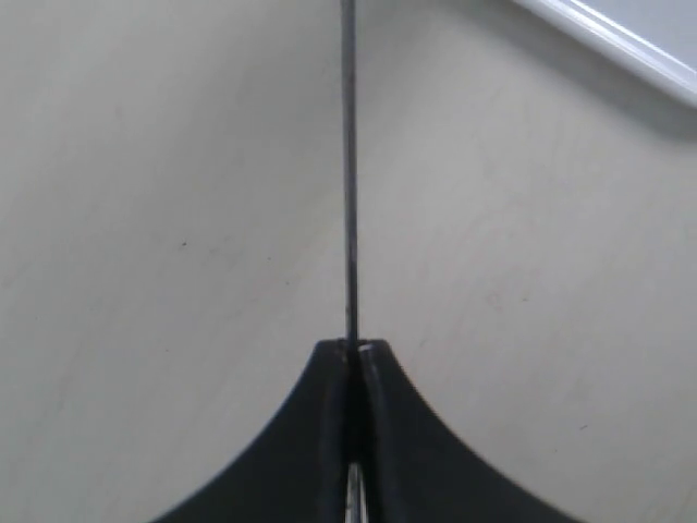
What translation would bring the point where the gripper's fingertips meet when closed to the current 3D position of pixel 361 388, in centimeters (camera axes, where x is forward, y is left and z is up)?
(-2.2, -0.1, 0.4)

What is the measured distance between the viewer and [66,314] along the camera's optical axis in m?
0.296

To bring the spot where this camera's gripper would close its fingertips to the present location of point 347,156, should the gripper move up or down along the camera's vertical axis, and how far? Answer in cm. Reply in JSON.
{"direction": "up", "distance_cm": 7.3}

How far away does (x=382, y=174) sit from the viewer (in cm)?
27.1

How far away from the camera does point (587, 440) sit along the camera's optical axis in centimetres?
25.3

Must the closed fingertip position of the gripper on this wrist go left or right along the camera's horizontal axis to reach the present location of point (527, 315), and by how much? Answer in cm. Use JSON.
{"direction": "right", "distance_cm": 8.5}

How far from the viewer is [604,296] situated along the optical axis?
25.4 centimetres

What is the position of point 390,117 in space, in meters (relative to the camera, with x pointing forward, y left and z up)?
(0.271, -0.022, 0.061)

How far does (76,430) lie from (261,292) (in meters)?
0.128

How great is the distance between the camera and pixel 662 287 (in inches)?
9.85

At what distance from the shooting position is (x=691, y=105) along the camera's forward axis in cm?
24.9

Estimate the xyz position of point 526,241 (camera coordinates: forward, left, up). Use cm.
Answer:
(26.0, -8.7, -0.2)

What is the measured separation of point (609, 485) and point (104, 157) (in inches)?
11.93

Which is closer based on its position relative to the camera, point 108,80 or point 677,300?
point 677,300

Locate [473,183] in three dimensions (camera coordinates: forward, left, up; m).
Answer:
(0.264, -0.062, 0.026)

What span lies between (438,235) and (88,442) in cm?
21.7

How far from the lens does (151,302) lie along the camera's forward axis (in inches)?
11.36

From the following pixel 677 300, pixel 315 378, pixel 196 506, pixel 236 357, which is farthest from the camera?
pixel 236 357

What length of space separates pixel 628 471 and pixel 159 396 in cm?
23.4

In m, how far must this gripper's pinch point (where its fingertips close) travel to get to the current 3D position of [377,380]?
0.025

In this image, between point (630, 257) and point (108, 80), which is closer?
point (630, 257)

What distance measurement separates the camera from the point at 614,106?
10.04 inches

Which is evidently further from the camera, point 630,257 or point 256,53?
point 256,53

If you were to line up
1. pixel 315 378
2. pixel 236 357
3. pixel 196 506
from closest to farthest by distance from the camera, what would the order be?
pixel 196 506, pixel 315 378, pixel 236 357

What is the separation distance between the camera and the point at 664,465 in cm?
24.8

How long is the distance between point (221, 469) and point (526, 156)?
221 mm

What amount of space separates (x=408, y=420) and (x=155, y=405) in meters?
0.240
